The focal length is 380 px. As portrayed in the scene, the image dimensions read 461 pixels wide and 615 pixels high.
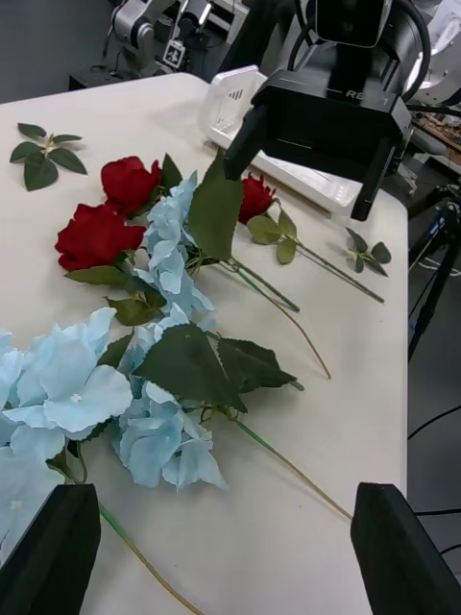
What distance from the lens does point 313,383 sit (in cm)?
44.1

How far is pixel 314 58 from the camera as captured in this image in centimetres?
30.1

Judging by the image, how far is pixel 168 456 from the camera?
0.26 metres

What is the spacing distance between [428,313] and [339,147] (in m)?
1.41

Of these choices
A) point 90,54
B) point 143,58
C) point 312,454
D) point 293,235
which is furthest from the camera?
point 90,54

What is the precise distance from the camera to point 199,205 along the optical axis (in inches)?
14.56

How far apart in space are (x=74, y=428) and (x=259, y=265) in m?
0.40

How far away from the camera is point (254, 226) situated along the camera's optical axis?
0.59m

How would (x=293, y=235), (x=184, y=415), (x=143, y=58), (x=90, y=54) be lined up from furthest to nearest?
(x=90, y=54), (x=143, y=58), (x=293, y=235), (x=184, y=415)

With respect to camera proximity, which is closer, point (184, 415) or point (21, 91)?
point (184, 415)

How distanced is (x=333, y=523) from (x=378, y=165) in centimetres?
30.3

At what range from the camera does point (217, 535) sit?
11.47 inches

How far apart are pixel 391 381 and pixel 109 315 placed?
397mm

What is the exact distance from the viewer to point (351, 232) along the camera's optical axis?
2.416 feet

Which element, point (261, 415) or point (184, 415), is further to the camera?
point (261, 415)

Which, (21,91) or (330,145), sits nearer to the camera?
(330,145)

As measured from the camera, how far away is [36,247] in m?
0.41

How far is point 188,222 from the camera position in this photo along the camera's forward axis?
374 mm

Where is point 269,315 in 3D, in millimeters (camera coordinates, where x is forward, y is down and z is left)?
(491, 10, -53)

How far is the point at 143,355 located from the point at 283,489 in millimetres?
178

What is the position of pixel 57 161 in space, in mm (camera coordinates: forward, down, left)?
(524, -205, 240)

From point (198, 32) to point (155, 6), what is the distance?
27.6 cm

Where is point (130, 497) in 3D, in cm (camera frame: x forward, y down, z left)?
(28.5, 14.5, 7.5)
